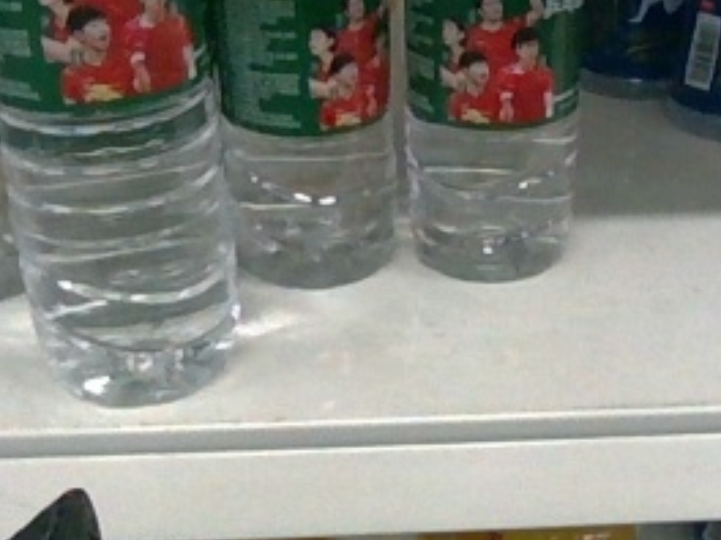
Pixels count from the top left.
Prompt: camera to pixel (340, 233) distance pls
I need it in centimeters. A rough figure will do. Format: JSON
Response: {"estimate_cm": 40}

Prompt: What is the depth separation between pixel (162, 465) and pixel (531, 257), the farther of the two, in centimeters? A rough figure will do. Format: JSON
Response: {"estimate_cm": 7}

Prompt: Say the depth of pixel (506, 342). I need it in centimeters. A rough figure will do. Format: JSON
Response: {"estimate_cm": 37}

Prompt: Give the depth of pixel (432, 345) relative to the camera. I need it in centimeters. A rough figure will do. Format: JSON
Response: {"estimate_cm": 37}

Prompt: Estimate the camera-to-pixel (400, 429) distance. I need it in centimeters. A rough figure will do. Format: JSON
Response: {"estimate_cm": 34}

